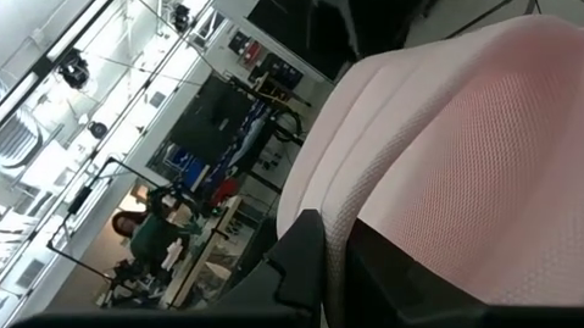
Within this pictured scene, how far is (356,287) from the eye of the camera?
0.08m

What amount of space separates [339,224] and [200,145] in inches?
126.38

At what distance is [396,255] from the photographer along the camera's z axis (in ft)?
0.25

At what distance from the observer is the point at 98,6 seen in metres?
2.62

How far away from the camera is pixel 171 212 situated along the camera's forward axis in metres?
3.37

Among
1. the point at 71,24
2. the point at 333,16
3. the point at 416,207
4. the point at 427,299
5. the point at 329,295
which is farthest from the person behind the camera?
the point at 71,24

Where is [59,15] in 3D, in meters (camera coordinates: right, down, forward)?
(-2.087, -1.332, 3.471)

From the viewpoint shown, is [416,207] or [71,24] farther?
[71,24]

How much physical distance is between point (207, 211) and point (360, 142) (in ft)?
11.01

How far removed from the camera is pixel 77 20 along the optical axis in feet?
8.40

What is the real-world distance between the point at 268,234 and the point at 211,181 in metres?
0.81

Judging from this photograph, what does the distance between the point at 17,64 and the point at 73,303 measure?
2.50 m

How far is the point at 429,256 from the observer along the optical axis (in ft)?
0.44

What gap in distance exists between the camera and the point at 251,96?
335.8 centimetres

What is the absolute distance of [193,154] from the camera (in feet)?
10.42

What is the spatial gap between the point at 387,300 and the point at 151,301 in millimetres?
3579

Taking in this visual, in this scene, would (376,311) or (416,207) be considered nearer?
(376,311)

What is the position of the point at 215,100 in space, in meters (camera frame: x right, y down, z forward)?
(-0.643, -0.530, 3.291)

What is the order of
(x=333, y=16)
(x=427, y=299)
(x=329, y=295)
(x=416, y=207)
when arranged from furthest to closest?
(x=333, y=16)
(x=416, y=207)
(x=329, y=295)
(x=427, y=299)

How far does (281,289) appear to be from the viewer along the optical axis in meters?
0.06

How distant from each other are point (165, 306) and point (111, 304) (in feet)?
2.17

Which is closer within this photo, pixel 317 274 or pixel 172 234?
pixel 317 274

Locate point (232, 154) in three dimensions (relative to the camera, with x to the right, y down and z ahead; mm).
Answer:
(-505, -82, 3328)
